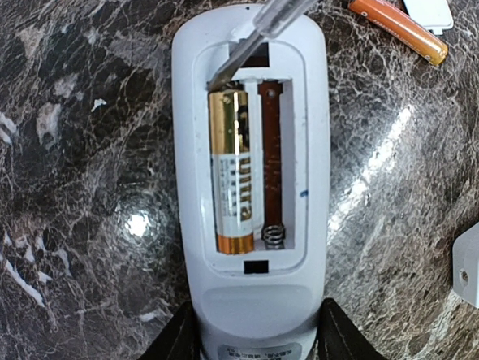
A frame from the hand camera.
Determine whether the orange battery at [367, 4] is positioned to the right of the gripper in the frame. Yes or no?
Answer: Yes
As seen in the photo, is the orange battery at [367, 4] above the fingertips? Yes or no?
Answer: Yes
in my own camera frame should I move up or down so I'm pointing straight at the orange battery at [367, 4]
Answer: Up
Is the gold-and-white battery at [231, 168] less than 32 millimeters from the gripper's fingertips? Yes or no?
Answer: No
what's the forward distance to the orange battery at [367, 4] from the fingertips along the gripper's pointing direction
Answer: ~34 millimeters
